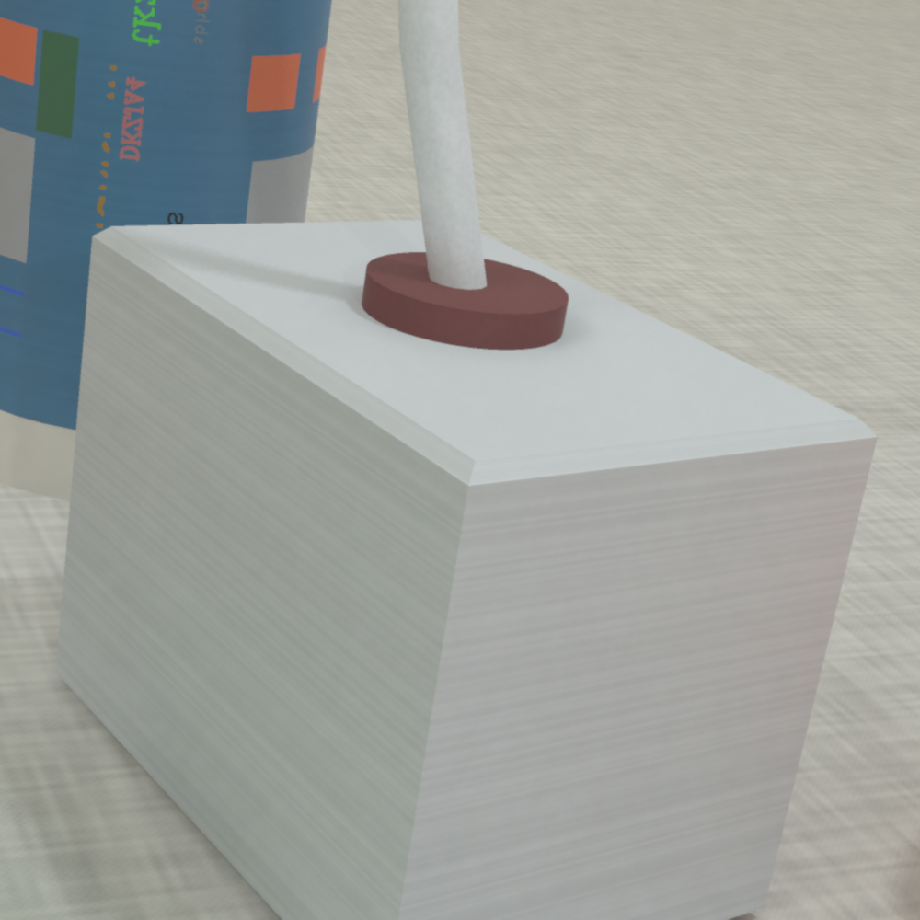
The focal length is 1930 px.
Q: I'm checking: the spot at pixel (20, 229) further than 60 centimetres from the camera? (Y/N)
A: N
Q: Guess how far the spot at pixel (759, 425) is from the lens. (in centimeters) Leave out the unit.
A: 24.1
Q: Does the camera see the spot at pixel (66, 482) from a shorter distance than the spot at pixel (328, 844)? (Y/N)
A: N
Q: Compute the depth of the spot at pixel (452, 895) in camera coordinates. (in centimeters) Leave out the unit.
A: 23.6
Q: In this picture, how far from the camera is the spot at pixel (95, 343)? (in centimeters) Leave out the unit.
A: 28.6
Q: What distance is the spot at pixel (31, 90) from the camera at? (in centimeters) Leave out the unit.
A: 35.4
